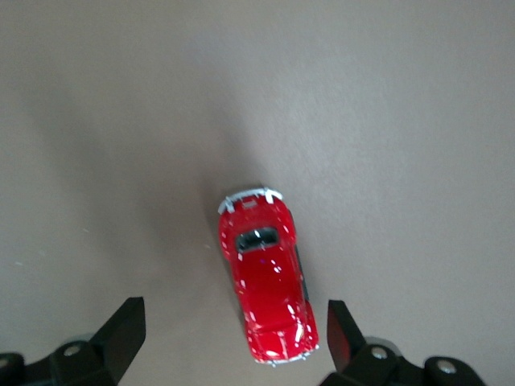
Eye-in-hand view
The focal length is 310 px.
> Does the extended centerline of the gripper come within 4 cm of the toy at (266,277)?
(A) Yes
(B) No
(A) Yes
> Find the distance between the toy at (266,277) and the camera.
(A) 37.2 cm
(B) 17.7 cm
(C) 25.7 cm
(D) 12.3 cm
(B) 17.7 cm
